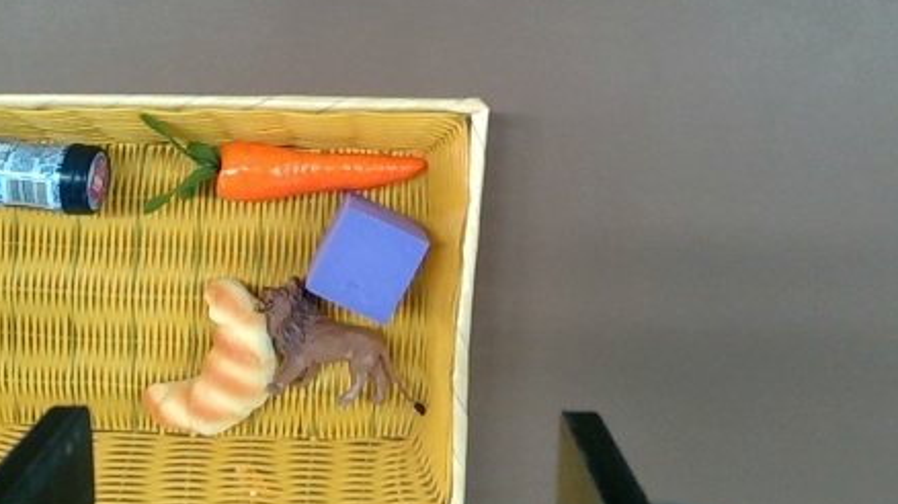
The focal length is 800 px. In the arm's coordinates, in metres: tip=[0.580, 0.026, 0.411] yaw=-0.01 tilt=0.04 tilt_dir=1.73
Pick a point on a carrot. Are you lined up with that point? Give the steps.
Carrot: pixel (255, 173)
Where the gripper would land: (369, 185)
Offset right in the picture ≈ -0.076 m
Offset up in the picture ≈ 0.011 m
Picture right, in the arm's axes = (cos(yaw), sin(yaw)) = (cos(-0.01), sin(-0.01)) = (1.000, -0.010)
Picture up, in the arm's axes = (-sin(yaw), cos(yaw)) = (0.010, 1.000)
Move = offset right * picture right + offset up * picture up = -0.076 * (1.000, -0.010) + 0.011 * (0.010, 1.000) = (-0.076, 0.012) m
Target = tip + move = (0.580, 0.026) + (-0.076, 0.012) = (0.504, 0.038) m
Distance to move = sqrt((-0.076)^2 + 0.012^2) = 0.077 m
Lined up (within 0.02 m)? 0.077 >= 0.02, so no
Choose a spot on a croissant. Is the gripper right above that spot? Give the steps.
Croissant: pixel (210, 402)
Where the gripper would land: (369, 185)
Offset right in the picture ≈ -0.114 m
Offset up in the picture ≈ -0.149 m
Picture right, in the arm's axes = (cos(yaw), sin(yaw)) = (cos(-0.01), sin(-0.01)) = (1.000, -0.010)
Picture up, in the arm's axes = (-sin(yaw), cos(yaw)) = (0.010, 1.000)
Move = offset right * picture right + offset up * picture up = -0.114 * (1.000, -0.010) + (-0.149) * (0.010, 1.000) = (-0.115, -0.148) m
Target = tip + move = (0.580, 0.026) + (-0.115, -0.148) = (0.465, -0.122) m
Distance to move = sqrt((-0.115)^2 + (-0.148)^2) = 0.187 m
Lined up (within 0.02 m)? 0.187 >= 0.02, so no
